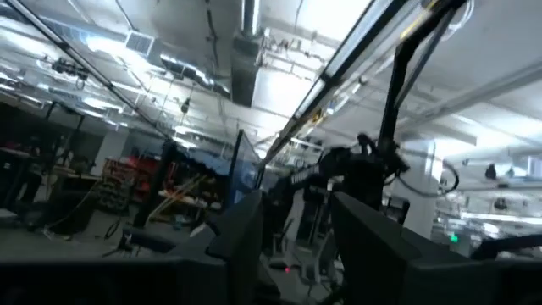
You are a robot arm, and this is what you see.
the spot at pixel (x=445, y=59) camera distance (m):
2.68
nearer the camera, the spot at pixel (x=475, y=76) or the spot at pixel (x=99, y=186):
spot at pixel (x=475, y=76)
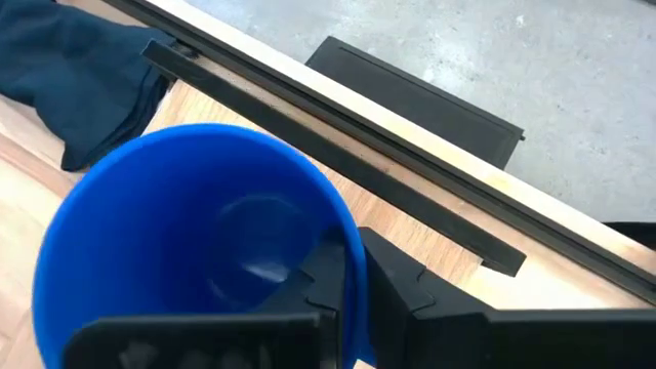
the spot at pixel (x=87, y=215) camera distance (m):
0.10
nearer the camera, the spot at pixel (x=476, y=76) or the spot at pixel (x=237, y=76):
spot at pixel (x=237, y=76)
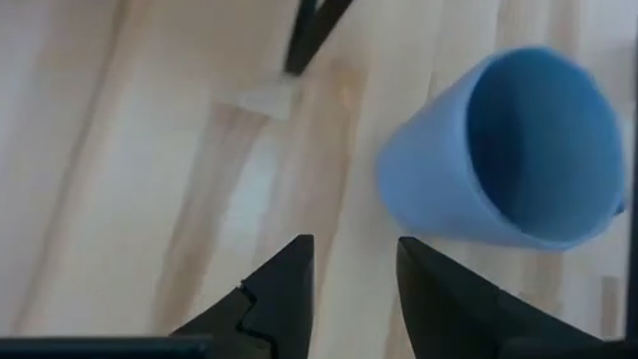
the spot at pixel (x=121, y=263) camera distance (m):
0.21
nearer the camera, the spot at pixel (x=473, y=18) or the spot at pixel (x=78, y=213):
spot at pixel (x=78, y=213)
